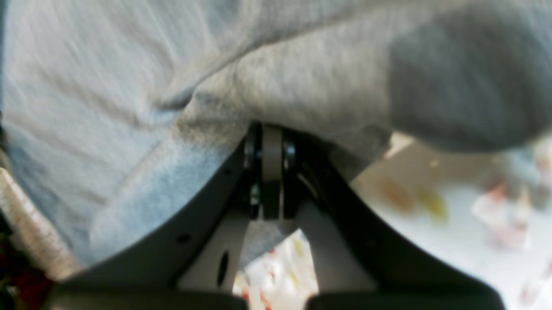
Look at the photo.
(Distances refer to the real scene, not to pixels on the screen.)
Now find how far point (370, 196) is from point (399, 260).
5.2 centimetres
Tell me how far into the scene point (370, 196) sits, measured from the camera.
10.2 centimetres
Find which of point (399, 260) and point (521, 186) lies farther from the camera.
Point (521, 186)
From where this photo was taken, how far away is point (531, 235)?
8.4 centimetres
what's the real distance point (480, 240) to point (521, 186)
2.7 centimetres
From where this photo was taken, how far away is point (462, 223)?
9.3 centimetres
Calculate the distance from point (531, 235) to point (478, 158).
3.7 centimetres
